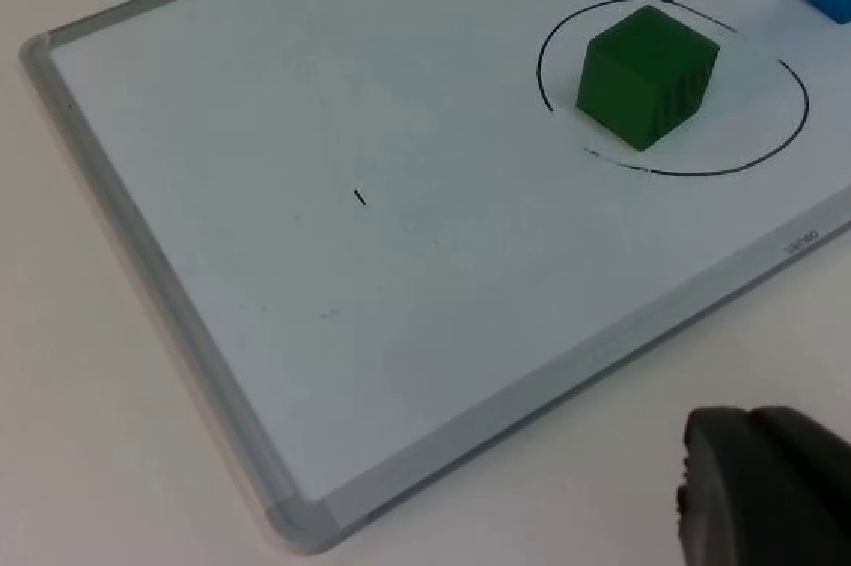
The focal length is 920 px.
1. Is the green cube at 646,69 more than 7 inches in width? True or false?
false
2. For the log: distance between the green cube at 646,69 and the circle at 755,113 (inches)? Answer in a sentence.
The distance separating the green cube at 646,69 and the circle at 755,113 is roughly 3.5 inches.
